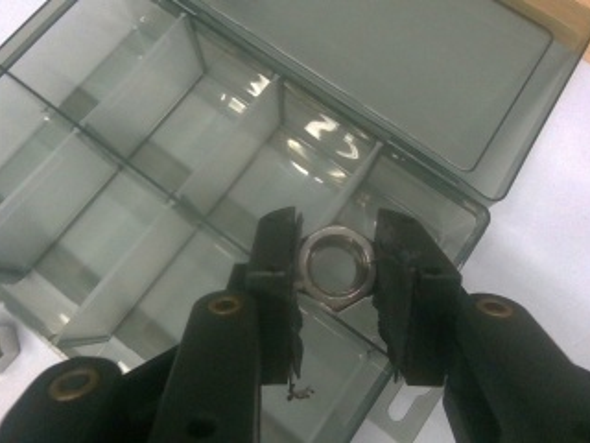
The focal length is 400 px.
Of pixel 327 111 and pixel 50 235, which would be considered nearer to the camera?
pixel 327 111

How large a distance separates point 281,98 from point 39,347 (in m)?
0.150

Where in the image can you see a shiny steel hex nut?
[334, 266]

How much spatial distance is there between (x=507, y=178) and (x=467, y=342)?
145 mm

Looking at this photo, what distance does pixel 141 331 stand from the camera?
174 millimetres

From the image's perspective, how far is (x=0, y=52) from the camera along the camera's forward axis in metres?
0.159

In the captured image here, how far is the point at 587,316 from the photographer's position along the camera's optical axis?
0.177 metres

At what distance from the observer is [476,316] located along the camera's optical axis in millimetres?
66

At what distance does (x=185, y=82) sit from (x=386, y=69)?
0.099m

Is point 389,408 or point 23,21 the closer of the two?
point 389,408

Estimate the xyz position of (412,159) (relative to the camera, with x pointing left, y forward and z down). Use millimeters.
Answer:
(-44, 151, -23)

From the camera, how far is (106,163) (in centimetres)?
18.0

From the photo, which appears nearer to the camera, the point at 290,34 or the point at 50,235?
the point at 50,235

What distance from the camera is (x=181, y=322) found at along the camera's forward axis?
0.175 m

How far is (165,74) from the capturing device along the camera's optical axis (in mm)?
176

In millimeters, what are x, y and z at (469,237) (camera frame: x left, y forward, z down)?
(-64, 147, 6)

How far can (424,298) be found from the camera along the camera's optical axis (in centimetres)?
7.2

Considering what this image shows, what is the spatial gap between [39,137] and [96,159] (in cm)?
4.7
